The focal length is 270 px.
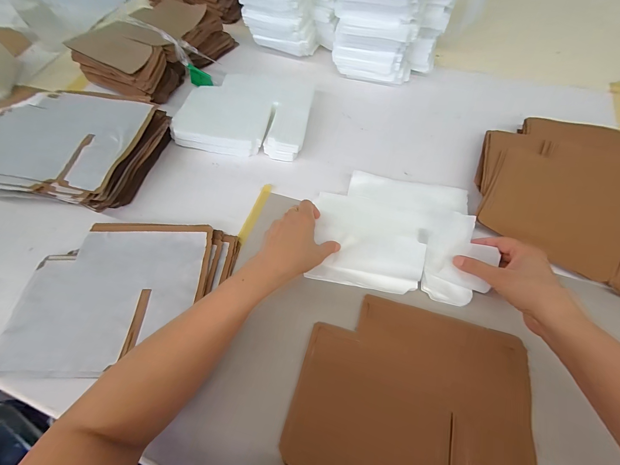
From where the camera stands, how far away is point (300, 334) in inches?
13.57

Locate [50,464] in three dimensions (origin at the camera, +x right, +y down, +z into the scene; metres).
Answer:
(-0.191, 0.170, 0.195)

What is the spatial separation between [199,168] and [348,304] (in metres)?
0.35

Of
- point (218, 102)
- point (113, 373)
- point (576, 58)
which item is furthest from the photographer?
point (576, 58)

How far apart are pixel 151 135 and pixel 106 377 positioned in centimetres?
37.8

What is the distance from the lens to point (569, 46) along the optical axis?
563mm

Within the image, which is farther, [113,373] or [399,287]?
[399,287]

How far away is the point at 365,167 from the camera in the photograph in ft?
1.52

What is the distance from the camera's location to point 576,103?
1.717 feet

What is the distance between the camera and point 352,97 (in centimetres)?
53.4

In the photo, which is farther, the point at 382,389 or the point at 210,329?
the point at 382,389

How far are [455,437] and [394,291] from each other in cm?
16.1

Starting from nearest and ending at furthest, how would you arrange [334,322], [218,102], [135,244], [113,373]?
1. [113,373]
2. [334,322]
3. [135,244]
4. [218,102]

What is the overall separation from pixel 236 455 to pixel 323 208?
0.32 metres

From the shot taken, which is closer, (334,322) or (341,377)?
(341,377)

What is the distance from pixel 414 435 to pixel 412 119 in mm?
496

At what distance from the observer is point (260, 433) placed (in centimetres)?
30.3

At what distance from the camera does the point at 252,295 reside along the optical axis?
275 mm

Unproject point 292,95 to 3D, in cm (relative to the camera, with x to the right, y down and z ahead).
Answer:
(-3.5, -27.0, 52.4)

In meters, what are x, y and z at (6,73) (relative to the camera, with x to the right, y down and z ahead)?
(-0.701, -0.367, 0.614)

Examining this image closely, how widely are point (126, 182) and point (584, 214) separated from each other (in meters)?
0.68

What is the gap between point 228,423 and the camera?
0.31 metres

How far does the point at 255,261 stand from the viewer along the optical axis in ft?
0.96
